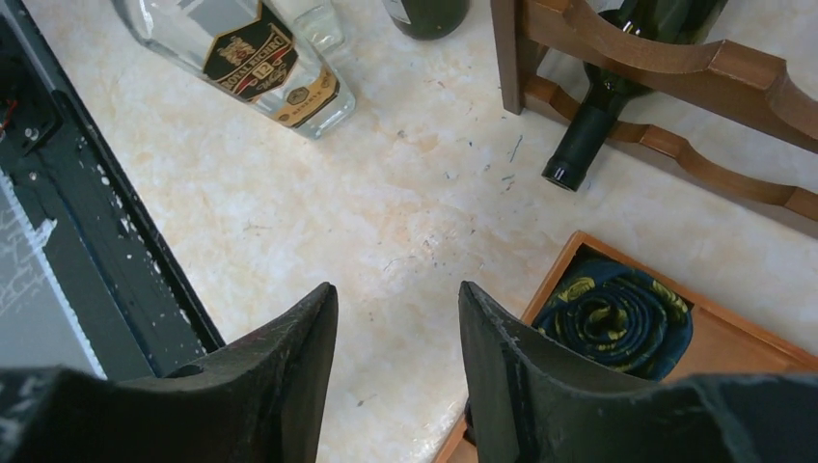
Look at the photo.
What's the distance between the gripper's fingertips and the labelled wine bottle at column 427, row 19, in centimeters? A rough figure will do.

28

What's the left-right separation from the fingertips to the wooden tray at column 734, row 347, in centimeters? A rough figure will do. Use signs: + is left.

-24

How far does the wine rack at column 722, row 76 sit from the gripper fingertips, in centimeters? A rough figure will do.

17

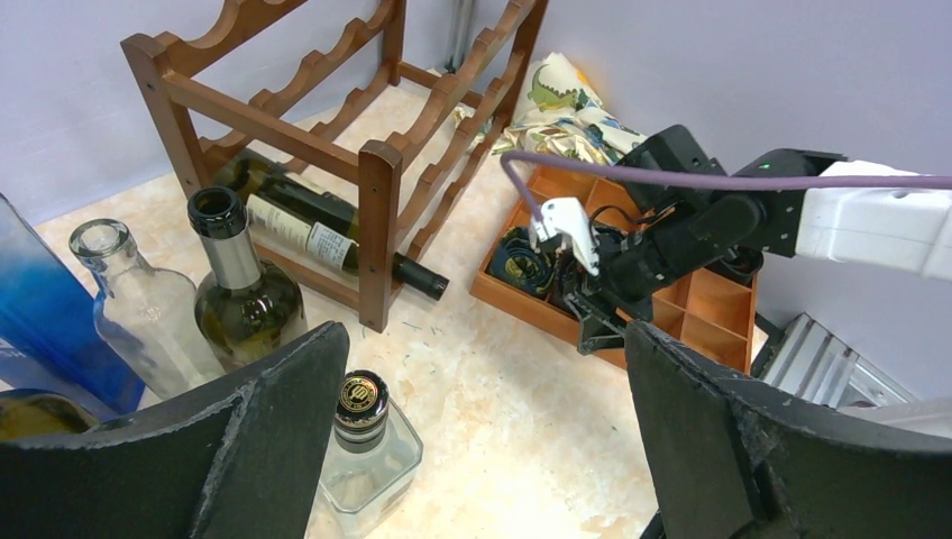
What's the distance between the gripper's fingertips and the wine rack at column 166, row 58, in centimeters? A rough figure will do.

38

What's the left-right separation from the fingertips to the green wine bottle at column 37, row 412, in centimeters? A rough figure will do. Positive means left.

26

